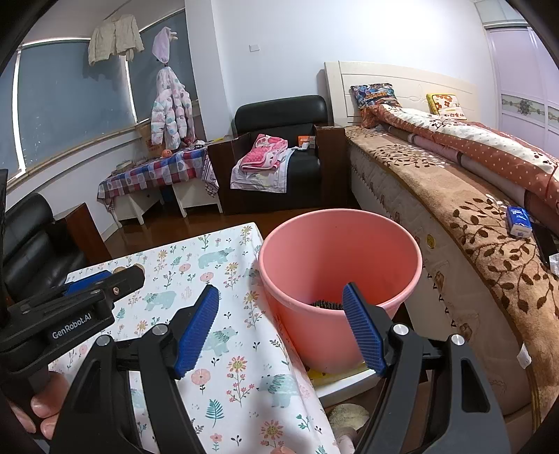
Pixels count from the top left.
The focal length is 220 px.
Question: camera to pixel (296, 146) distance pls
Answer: Pixel (296, 146) sits about 150cm away.

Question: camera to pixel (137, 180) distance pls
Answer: Pixel (137, 180) sits about 148cm away.

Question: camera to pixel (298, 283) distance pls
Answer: Pixel (298, 283) sits about 38cm away.

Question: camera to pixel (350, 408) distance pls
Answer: Pixel (350, 408) sits about 40cm away.

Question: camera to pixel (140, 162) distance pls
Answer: Pixel (140, 162) sits about 165cm away.

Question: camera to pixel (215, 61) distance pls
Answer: Pixel (215, 61) sits about 145cm away.

